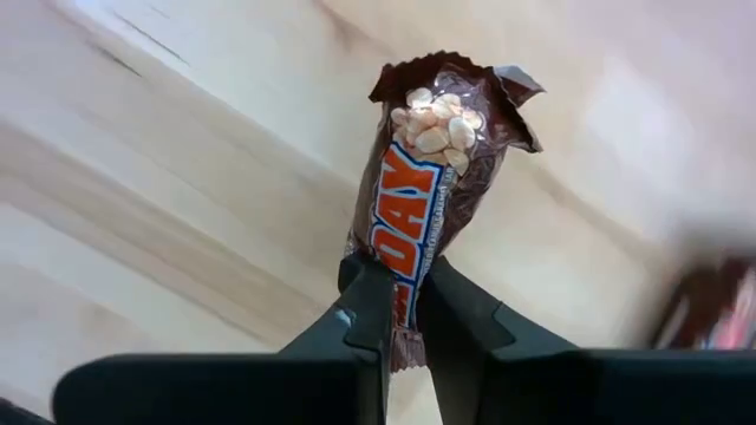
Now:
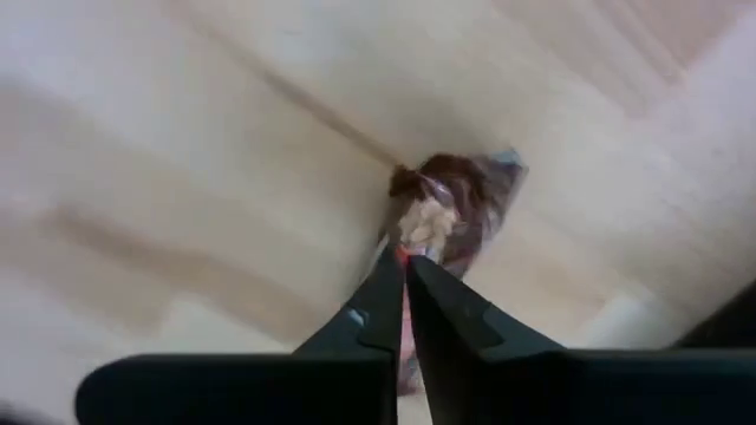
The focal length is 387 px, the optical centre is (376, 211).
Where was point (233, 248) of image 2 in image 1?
hidden
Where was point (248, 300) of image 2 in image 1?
hidden
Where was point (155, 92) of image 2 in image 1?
hidden
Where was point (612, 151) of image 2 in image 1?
out of view
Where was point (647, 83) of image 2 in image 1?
out of view
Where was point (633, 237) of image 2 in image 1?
out of view
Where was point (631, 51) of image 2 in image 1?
out of view
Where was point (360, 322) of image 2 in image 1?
on the gripper
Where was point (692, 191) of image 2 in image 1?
out of view
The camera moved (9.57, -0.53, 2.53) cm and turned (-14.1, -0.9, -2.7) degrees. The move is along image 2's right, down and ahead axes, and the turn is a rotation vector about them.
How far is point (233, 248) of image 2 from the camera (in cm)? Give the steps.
In image 1: hidden, so can't triangulate
Depth by eye: about 12.9 cm
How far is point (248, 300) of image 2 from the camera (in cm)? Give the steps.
In image 1: hidden, so can't triangulate
Depth by eye: about 13.9 cm
